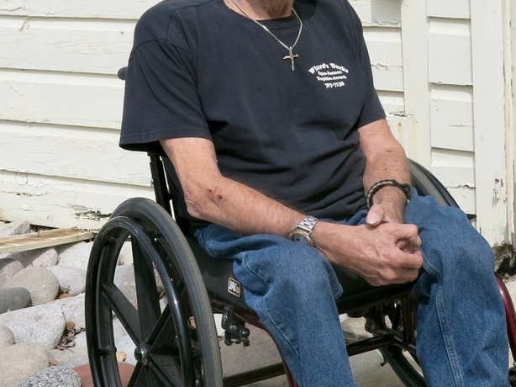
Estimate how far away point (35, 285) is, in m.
4.43
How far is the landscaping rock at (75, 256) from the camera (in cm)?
474.6
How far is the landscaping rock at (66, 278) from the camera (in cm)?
453.5
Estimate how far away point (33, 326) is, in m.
4.03
